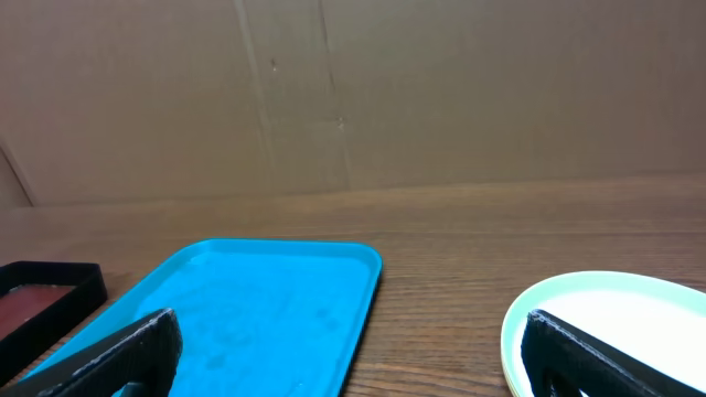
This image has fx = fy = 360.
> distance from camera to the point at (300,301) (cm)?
39.0cm
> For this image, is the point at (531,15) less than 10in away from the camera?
no
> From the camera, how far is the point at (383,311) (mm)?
360mm
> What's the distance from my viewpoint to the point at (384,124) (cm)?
60.2cm
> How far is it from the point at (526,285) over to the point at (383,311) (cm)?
14.9cm
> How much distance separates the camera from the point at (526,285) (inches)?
14.3in
